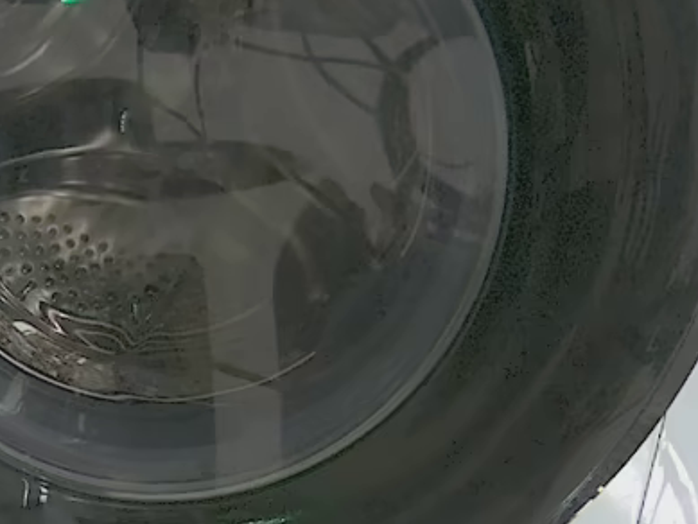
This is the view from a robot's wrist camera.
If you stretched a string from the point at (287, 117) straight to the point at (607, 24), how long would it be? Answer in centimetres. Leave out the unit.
11.5

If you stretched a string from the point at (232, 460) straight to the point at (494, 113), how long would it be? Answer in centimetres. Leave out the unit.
18.3

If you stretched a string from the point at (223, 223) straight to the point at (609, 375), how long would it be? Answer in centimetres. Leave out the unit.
16.4

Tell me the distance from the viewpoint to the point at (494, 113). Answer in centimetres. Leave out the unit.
38.6

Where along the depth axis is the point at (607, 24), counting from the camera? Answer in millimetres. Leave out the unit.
358

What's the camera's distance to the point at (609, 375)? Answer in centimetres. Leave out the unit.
38.9

